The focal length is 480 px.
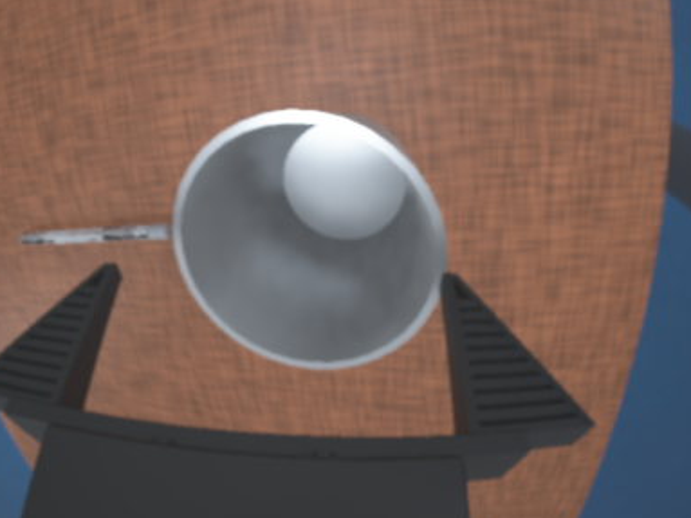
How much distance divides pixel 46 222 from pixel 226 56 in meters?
0.167

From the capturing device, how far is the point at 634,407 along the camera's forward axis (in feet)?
3.352

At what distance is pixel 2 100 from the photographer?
0.761 ft

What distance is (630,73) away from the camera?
0.575 feet

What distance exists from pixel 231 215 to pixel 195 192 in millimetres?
32

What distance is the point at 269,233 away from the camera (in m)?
0.206

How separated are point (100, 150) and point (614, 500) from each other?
61.88 inches

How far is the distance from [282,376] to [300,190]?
119 millimetres

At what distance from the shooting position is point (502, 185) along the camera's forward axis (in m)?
0.209

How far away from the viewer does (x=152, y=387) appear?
309 mm

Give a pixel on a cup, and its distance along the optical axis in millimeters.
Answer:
(311, 239), 224 millimeters

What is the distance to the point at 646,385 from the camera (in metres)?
0.989

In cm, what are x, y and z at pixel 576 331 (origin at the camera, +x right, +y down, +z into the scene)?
(12.3, 4.1, 23.5)

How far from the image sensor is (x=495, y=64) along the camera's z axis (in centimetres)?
18.6

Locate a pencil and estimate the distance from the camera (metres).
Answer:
(100, 235), 0.251 metres

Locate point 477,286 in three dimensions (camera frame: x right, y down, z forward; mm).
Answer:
(65, 14, 233)
